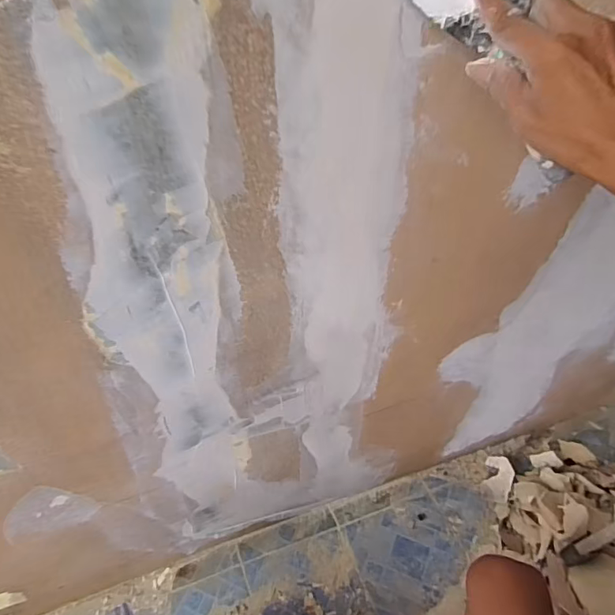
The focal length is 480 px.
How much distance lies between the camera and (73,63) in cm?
31.6

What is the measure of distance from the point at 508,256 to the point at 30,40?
549 mm

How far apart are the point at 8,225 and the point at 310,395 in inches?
16.57

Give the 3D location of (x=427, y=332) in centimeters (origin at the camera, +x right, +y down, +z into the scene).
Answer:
(16.5, 3.8, 66.8)

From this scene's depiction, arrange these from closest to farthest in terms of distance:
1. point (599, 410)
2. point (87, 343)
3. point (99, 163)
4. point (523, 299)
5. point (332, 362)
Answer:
point (99, 163) → point (87, 343) → point (332, 362) → point (523, 299) → point (599, 410)

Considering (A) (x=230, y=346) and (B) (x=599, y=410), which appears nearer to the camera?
(A) (x=230, y=346)

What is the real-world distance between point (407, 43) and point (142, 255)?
27.3cm

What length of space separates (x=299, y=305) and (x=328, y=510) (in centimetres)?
59.0

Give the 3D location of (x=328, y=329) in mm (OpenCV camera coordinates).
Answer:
(24, 29, 581)

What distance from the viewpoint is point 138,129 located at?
35.6cm

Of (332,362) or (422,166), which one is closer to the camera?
(422,166)

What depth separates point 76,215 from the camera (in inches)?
14.80

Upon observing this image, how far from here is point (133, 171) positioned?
373 mm

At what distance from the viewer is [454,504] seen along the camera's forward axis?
3.124 feet

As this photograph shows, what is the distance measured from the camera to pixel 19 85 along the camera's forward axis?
1.024 ft

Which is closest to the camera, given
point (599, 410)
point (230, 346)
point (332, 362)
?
point (230, 346)

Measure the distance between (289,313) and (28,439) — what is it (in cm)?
32.9

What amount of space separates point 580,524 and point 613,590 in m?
0.11

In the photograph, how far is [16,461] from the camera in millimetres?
523

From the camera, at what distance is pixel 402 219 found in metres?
0.51

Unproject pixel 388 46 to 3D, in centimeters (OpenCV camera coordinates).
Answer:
(6.1, -19.7, 39.1)

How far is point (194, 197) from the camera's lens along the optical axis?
40.5 centimetres

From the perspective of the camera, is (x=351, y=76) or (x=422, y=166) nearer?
(x=351, y=76)
